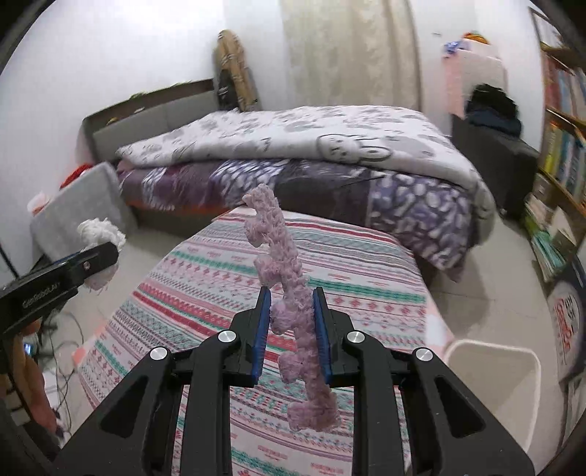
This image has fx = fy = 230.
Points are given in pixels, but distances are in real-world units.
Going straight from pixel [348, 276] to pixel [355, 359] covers 34 cm.
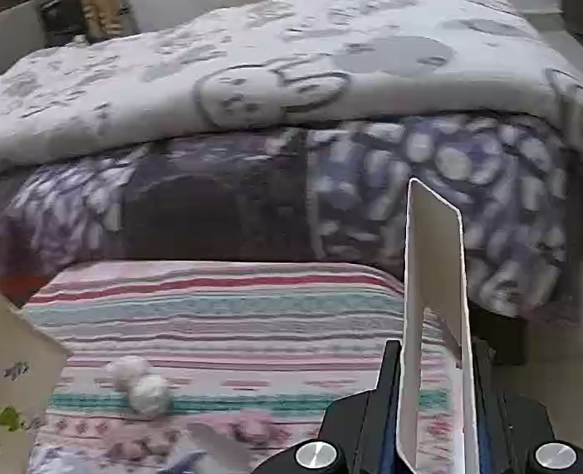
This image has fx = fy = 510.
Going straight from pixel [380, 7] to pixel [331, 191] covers 76 cm.
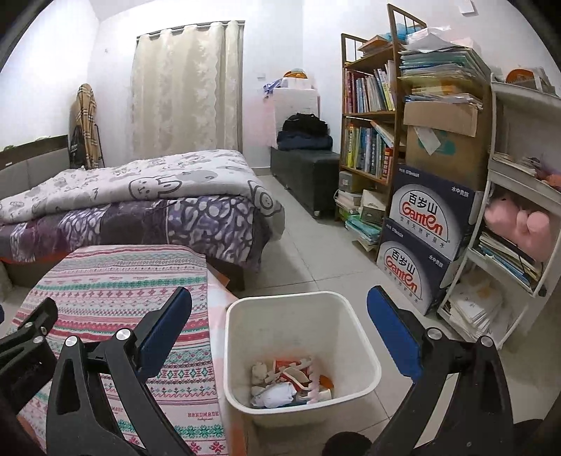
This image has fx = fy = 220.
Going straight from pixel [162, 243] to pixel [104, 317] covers 33 cm.
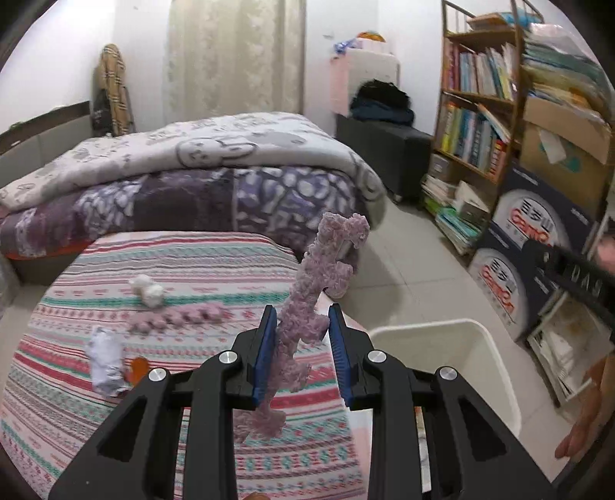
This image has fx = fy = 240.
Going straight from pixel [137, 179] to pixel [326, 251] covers 64 cm.
